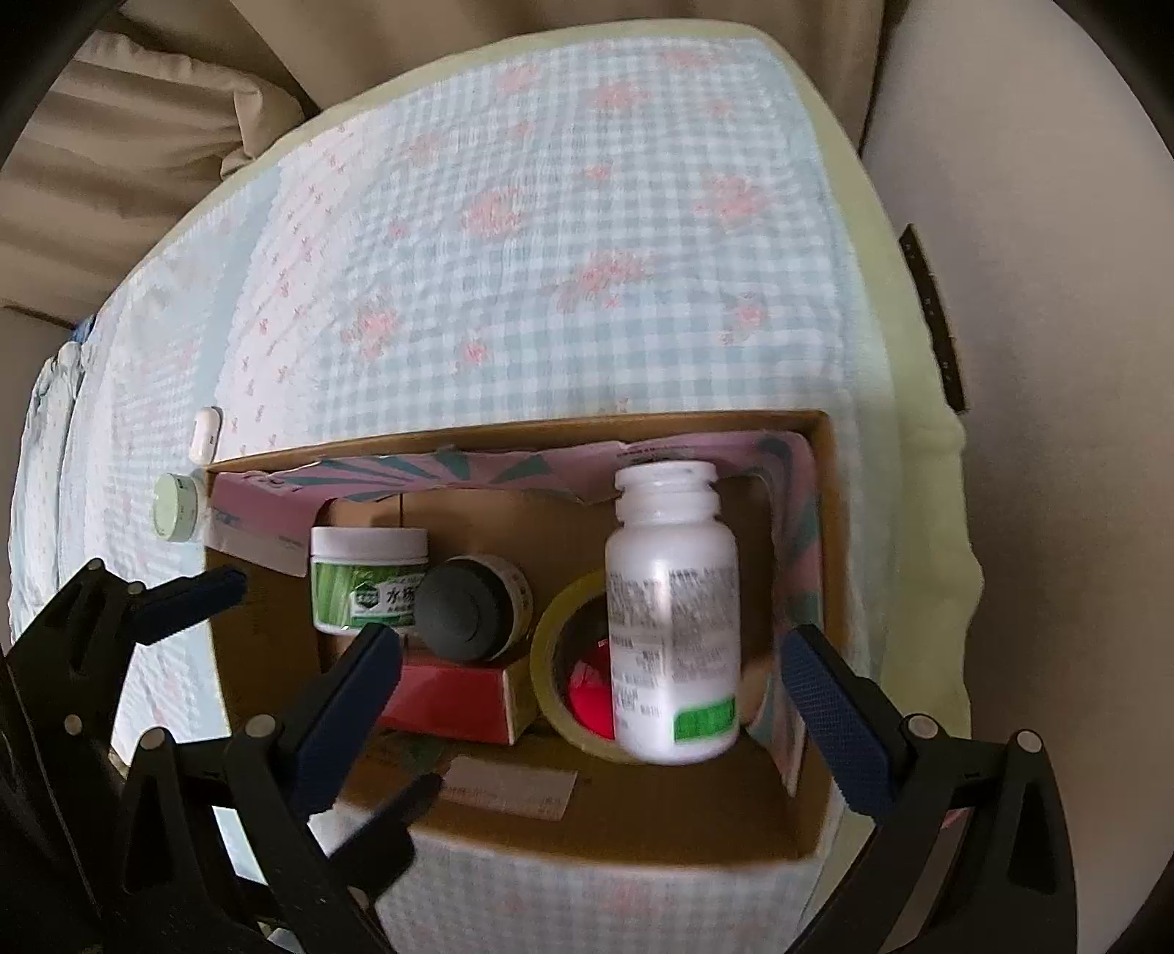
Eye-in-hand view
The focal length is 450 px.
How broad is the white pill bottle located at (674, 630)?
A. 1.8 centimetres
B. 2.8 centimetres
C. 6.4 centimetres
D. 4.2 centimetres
D. 4.2 centimetres
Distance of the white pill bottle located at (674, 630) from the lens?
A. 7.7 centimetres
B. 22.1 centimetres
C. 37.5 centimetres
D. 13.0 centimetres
D. 13.0 centimetres
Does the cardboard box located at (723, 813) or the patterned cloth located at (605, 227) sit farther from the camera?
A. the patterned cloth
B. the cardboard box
A. the patterned cloth
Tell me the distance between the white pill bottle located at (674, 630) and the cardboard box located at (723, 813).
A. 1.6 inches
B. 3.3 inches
B. 3.3 inches
